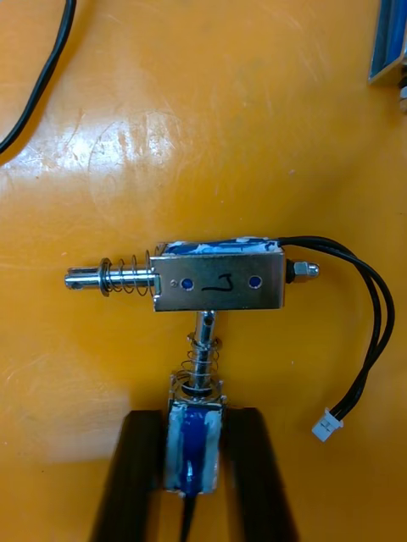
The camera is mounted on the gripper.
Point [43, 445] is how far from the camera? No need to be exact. 10 cm
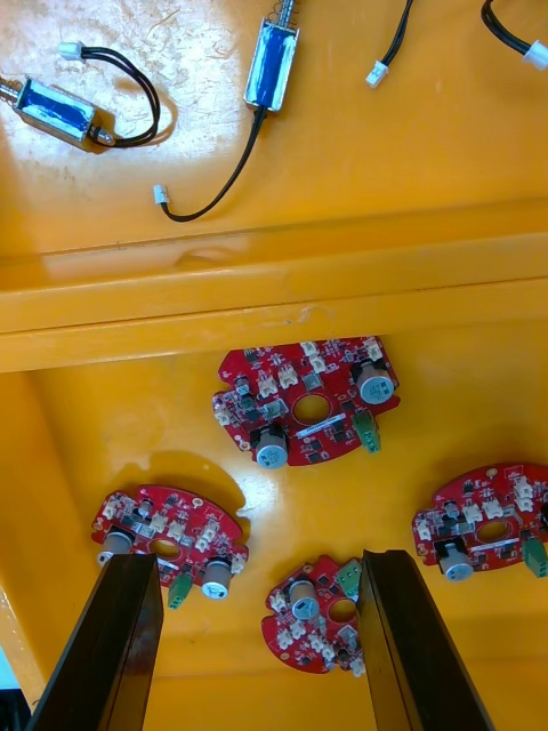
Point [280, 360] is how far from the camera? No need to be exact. 22 cm
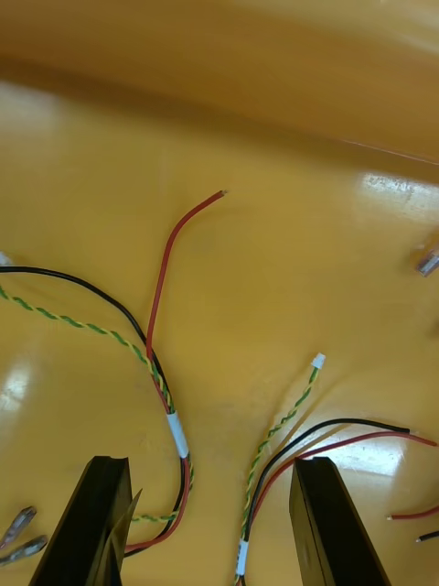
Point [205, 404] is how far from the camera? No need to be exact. 15 cm
